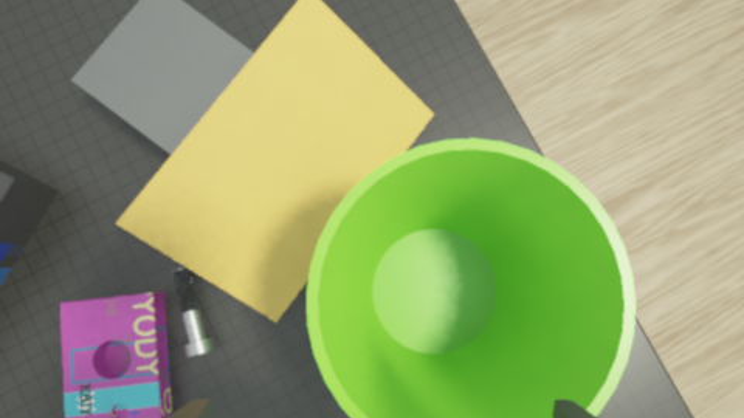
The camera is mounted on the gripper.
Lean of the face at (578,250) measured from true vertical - 8°
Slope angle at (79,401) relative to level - 0°
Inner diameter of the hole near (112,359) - 0.6 inches
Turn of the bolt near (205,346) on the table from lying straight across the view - 74°
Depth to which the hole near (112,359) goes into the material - 0.4 inches
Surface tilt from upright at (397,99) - 62°
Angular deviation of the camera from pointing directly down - 8°
